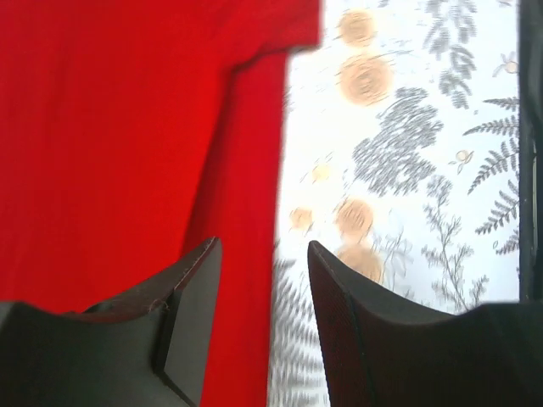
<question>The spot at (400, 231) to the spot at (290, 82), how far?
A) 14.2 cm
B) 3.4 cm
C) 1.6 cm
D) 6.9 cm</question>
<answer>A</answer>
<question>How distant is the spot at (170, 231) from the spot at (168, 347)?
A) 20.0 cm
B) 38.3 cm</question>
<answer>A</answer>
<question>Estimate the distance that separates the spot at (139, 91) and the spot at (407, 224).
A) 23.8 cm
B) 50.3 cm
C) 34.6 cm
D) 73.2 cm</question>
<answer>A</answer>
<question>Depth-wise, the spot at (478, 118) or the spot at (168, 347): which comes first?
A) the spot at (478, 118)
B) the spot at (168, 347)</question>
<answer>B</answer>
